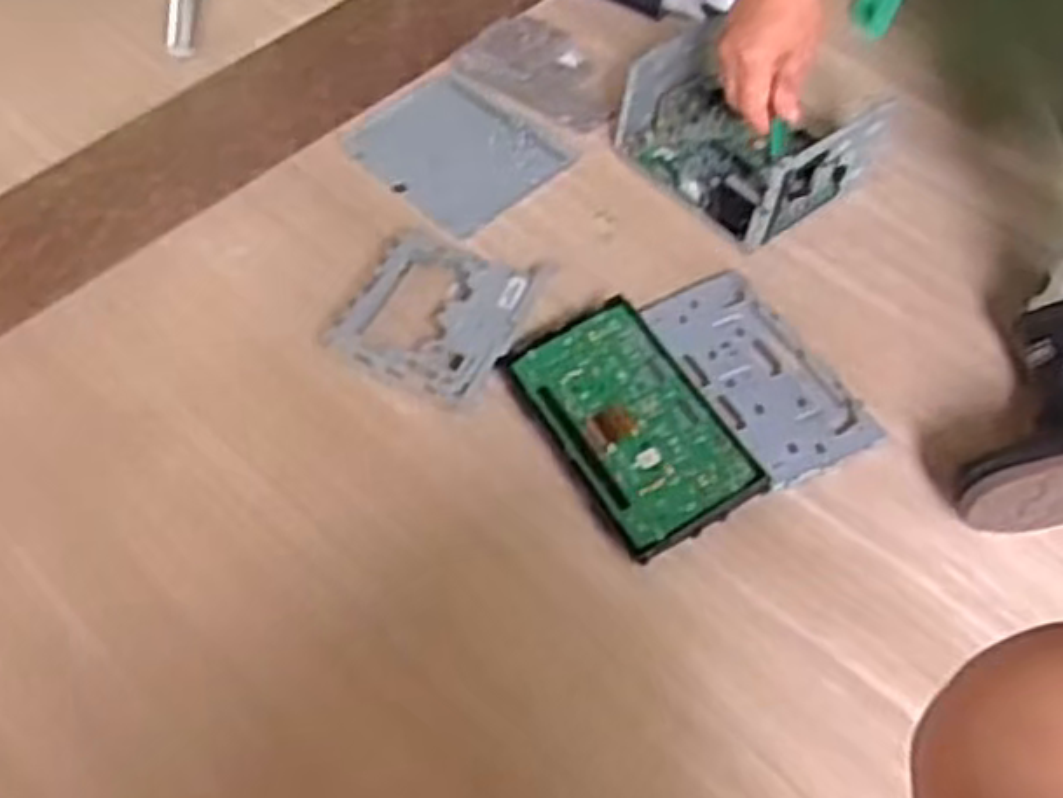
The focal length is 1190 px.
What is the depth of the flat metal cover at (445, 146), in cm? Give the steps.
Edges: (346, 138), (571, 160)
Physical size ≈ 21.4 cm
Size in the image = √((571 − 346)² + (160 − 138)²) = 226 px
Depth = focal length × physical size / size in the image = 1190 × 21.4 / 226 = 112.7 cm
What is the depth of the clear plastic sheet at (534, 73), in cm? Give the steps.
Edges: (472, 40), (614, 114)
Physical size ≈ 16.1 cm
Size in the image = √((614 − 472)² + (114 − 40)²) = 160 px
Depth = focal length × physical size / size in the image = 1190 × 16.1 / 160 = 119.7 cm
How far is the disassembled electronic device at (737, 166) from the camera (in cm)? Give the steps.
Edges: (628, 69), (859, 181)
Physical size ≈ 23.3 cm
Size in the image = √((859 − 628)² + (181 − 69)²) = 257 px
Depth = focal length × physical size / size in the image = 1190 × 23.3 / 257 = 107.9 cm
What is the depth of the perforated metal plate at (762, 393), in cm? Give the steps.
Edges: (691, 284), (831, 467)
Physical size ≈ 18.7 cm
Size in the image = √((831 − 691)² + (467 − 284)²) = 230 px
Depth = focal length × physical size / size in the image = 1190 × 18.7 / 230 = 96.8 cm
